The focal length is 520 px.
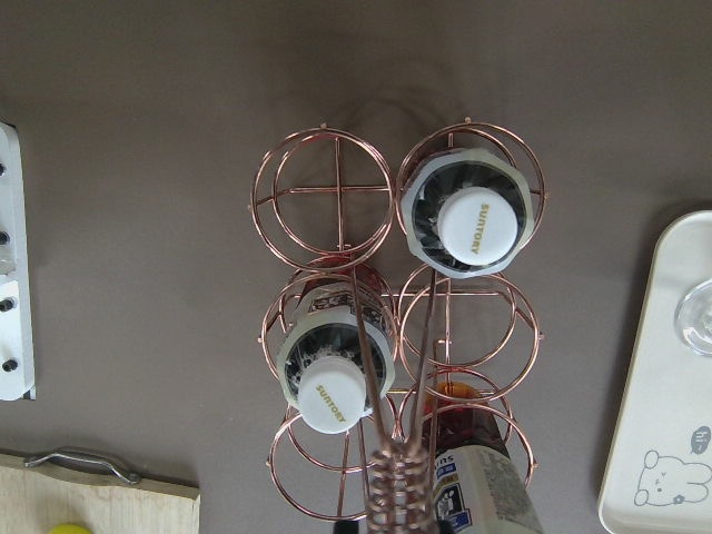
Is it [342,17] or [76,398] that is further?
[76,398]

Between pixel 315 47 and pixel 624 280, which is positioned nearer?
pixel 315 47

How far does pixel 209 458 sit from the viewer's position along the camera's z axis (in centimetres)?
50.3

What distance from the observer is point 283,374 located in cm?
28.1

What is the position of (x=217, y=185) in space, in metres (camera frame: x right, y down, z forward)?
(-0.115, -0.070, 0.428)

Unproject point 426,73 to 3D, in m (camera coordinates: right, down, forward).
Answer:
(0.053, -0.148, 0.391)

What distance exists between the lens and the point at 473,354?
45.1 centimetres

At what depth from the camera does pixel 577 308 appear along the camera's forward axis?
0.432m

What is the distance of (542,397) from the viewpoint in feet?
1.498

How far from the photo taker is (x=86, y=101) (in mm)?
418

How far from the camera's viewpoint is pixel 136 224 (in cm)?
44.3

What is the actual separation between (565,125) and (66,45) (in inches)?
15.51

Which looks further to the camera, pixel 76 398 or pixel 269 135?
pixel 76 398

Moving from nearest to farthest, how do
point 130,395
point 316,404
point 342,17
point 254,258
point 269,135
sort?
point 316,404 < point 342,17 < point 269,135 < point 254,258 < point 130,395

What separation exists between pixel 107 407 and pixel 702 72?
0.577m

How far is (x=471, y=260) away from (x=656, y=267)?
0.238 metres

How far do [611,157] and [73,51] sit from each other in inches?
16.84

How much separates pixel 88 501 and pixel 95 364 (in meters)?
0.145

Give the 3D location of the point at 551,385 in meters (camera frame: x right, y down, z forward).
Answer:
(0.170, 0.101, 0.452)

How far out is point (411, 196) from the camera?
0.301 metres

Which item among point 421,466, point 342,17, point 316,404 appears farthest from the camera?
point 342,17

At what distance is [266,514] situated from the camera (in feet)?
1.689

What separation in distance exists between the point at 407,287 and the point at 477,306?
0.202 feet
